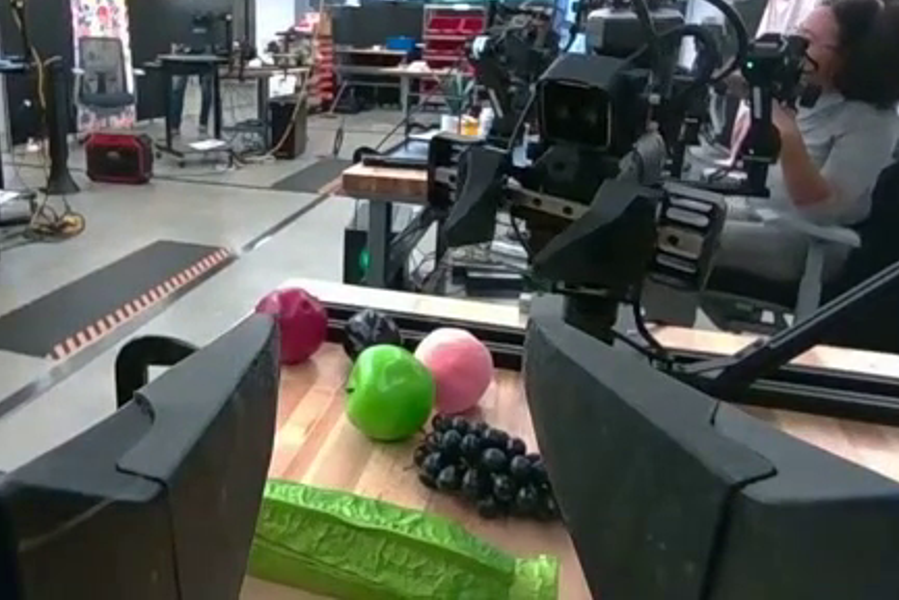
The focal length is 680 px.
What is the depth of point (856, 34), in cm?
148.7
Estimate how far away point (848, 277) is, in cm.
169.7
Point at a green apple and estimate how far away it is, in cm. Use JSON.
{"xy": [393, 389], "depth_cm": 56.9}
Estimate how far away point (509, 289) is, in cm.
271.5
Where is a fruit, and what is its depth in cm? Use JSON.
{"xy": [291, 306], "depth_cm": 71.6}
